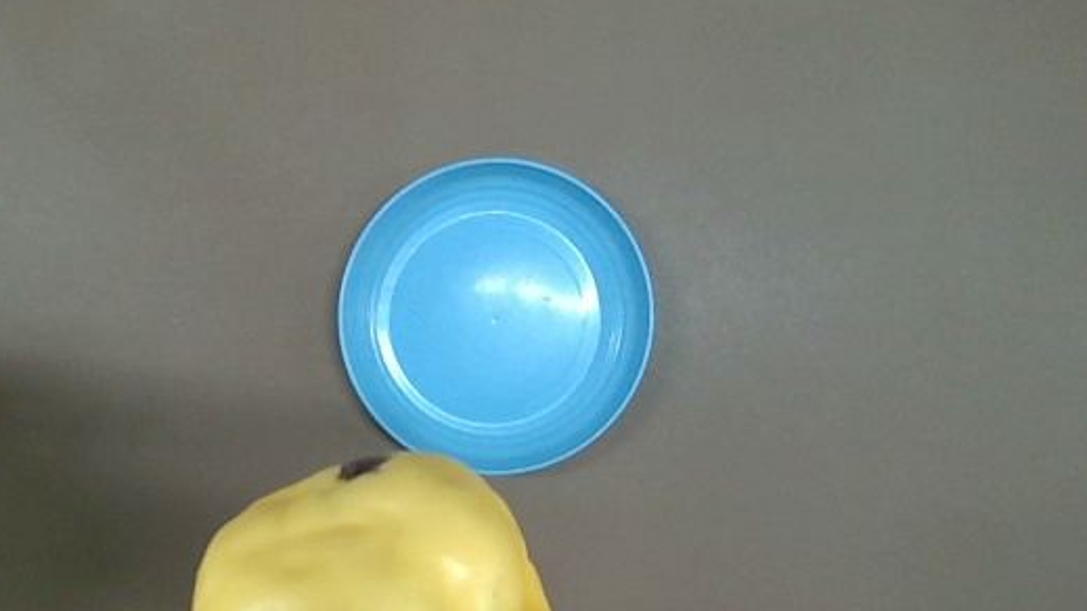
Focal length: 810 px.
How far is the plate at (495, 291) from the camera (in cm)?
51.2
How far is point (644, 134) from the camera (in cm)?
51.7
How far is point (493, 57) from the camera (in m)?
0.517
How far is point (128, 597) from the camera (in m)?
0.556
